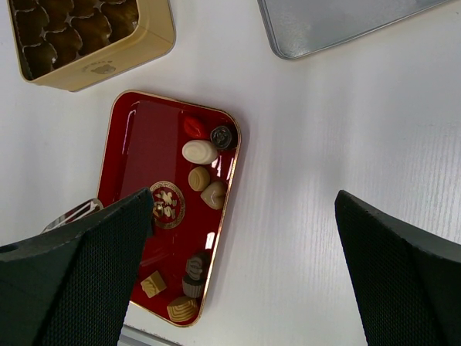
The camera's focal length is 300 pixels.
Query: If you had to point to where the red tray near [147, 137] isn't, would you point right or left of centre?
Result: Right.
Query: Someone sees this photo reflected in a mirror. Which half, left or right, should they look at to find the part of the gold box near [151, 40]?
Result: Right.
